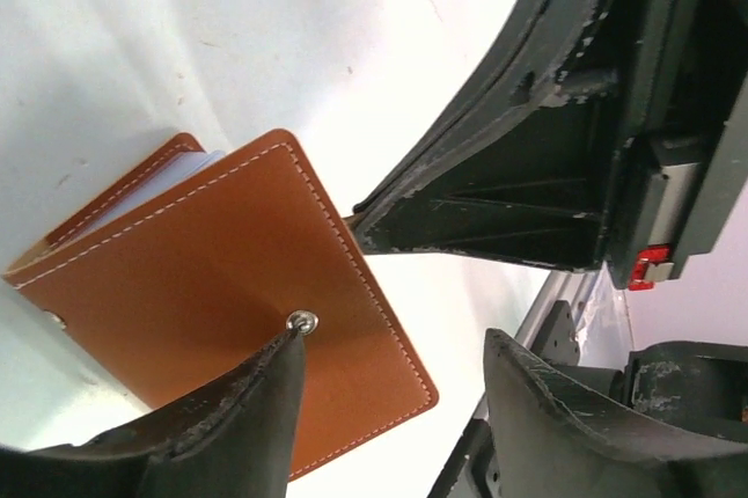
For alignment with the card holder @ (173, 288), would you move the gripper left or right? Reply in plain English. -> Easy: left.
